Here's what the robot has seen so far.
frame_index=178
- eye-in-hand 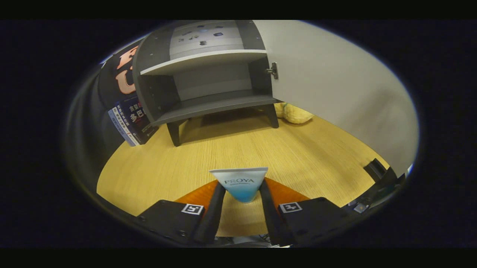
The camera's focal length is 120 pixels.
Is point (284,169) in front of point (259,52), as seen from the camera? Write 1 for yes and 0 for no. 1
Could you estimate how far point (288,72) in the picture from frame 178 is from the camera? 11.2 inches
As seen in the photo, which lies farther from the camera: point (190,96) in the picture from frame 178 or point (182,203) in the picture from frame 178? Point (190,96) in the picture from frame 178
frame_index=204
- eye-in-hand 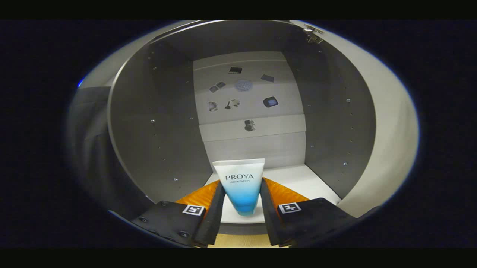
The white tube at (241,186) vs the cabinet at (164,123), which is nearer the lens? The white tube
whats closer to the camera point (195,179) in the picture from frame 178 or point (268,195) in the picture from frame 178 Point (268,195) in the picture from frame 178
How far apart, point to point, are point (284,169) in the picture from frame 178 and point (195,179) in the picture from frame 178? 8.9 inches
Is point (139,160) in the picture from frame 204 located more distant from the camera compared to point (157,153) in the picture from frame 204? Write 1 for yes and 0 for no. 0
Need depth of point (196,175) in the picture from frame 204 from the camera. 14.1 inches
